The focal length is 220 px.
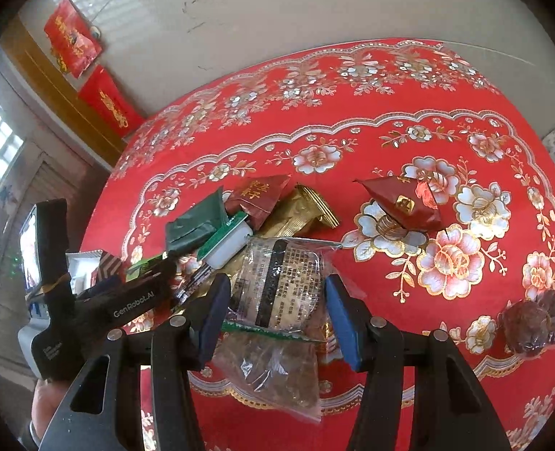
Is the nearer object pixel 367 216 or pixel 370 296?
pixel 370 296

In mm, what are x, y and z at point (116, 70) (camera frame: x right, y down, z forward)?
(-452, -437, 382)

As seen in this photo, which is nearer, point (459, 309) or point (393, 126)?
point (459, 309)

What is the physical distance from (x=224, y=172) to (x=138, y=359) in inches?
9.01

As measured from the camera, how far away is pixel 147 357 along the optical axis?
2.40 inches

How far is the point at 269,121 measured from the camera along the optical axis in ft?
0.912

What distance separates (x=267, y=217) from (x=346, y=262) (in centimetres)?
6.9

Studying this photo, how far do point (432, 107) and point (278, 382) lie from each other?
31.8 centimetres

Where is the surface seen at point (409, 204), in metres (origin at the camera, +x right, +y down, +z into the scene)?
(0.086, -0.014, 0.127)

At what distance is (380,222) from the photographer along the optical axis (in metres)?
0.165

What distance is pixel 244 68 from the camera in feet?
1.420

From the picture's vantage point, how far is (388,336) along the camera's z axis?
66mm

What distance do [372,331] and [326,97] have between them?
11.47 inches

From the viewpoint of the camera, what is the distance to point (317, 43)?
1.202 feet

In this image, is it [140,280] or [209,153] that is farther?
[209,153]

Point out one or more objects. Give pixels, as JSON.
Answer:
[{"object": "clear-wrapped snack", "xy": [279, 279]}]

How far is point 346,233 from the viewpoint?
17.2 cm

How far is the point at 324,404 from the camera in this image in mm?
116
